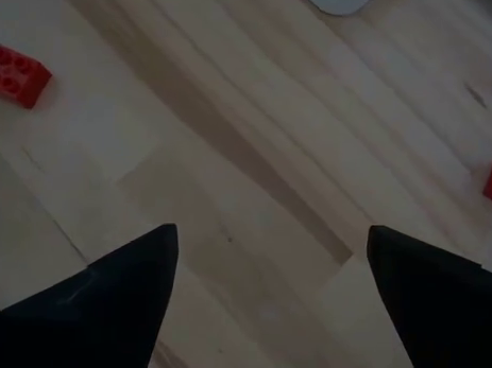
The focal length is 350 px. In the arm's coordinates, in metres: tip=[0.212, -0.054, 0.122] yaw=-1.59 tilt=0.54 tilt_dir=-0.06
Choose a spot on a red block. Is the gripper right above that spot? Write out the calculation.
Red block: at (14, 75)
Where the gripper would land: (253, 240)
Error right in the image ≈ -0.167 m
Error up in the image ≈ 0.111 m
Image right, in the arm's axes = (cos(yaw), sin(yaw)) = (cos(-1.59), sin(-1.59)) = (-0.019, -1.000)
Image up, in the arm's axes = (-sin(yaw), cos(yaw)) = (1.000, -0.019)
Move = error right × image right + error up × image up = -0.167 × (-0.019, -1.000) + 0.111 × (1.000, -0.019) = (0.114, 0.165) m
Goal = tip + move = (0.212, -0.054) + (0.114, 0.165) = (0.326, 0.111) m
Distance to move = √(0.114² + 0.165²) = 0.201 m
Lined up (within 0.02 m)? 0.201 ≥ 0.02, so no
